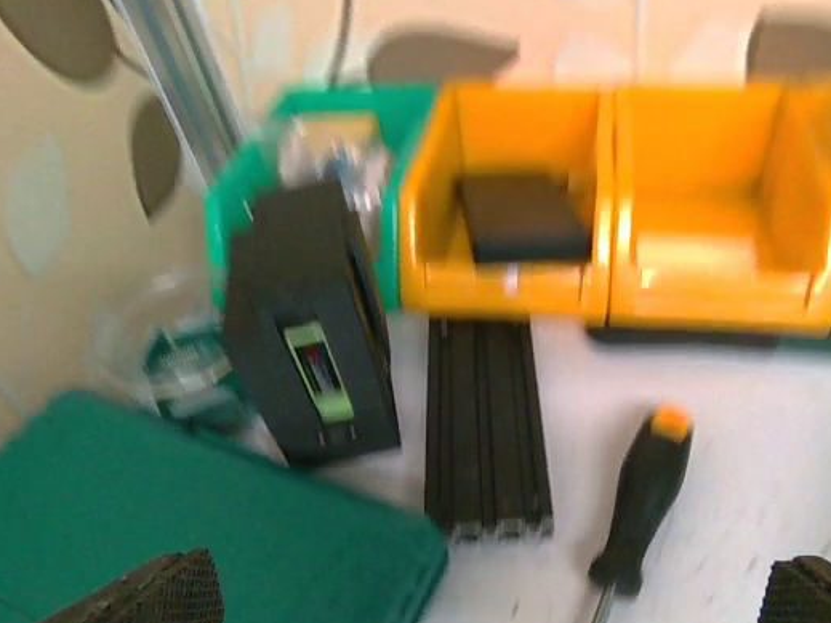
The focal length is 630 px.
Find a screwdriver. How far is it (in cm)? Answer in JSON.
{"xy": [654, 465], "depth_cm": 28.6}
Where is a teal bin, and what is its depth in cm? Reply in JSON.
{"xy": [402, 109], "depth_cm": 44.3}
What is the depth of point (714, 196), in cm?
45.2
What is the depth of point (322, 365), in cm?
27.7
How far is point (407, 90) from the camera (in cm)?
43.9
